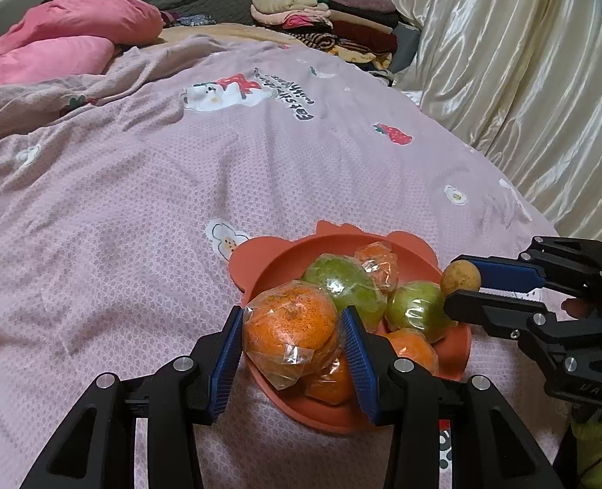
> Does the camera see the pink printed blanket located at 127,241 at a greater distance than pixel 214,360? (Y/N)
Y
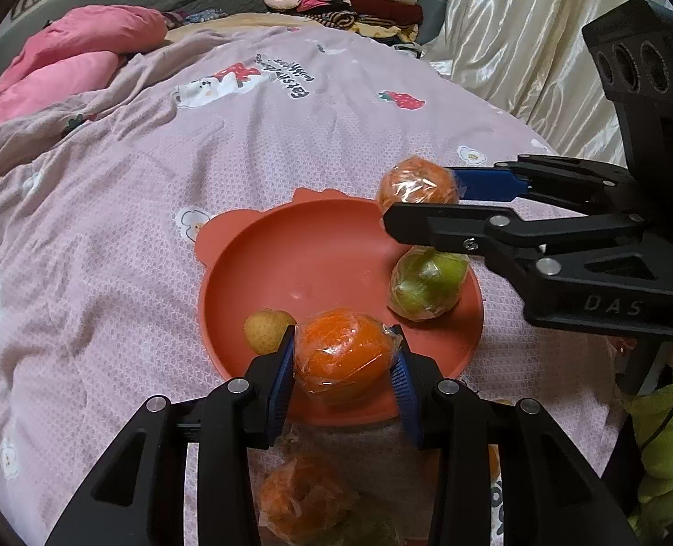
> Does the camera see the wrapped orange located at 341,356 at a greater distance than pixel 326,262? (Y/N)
N
